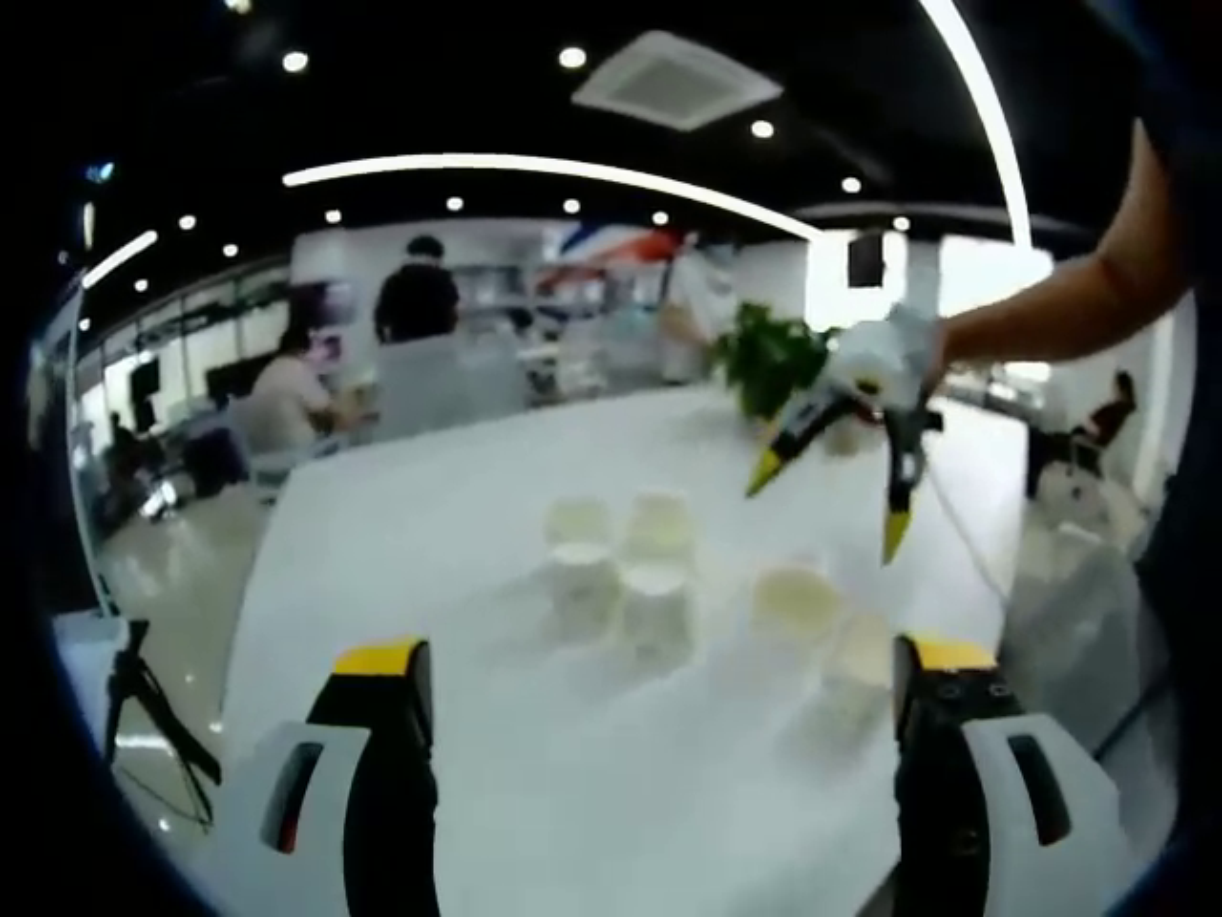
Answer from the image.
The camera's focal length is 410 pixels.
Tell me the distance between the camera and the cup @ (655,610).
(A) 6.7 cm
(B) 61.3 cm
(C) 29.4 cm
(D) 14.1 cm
C
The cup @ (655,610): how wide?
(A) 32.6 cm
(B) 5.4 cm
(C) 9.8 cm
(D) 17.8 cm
B
